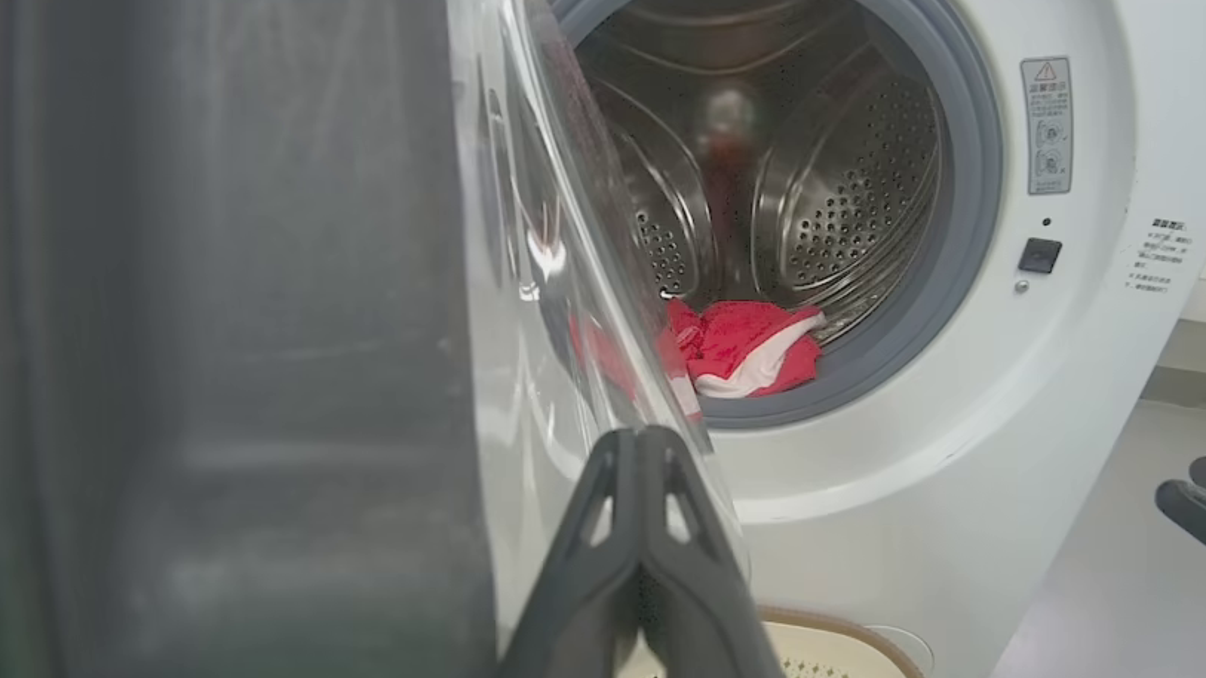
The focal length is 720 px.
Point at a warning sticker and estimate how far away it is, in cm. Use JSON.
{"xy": [1043, 70], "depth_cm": 41.8}
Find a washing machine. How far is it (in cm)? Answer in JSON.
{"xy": [938, 25], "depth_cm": 41.3}
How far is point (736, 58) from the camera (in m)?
0.761
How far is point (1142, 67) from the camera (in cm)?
39.5
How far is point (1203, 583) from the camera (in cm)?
92.6
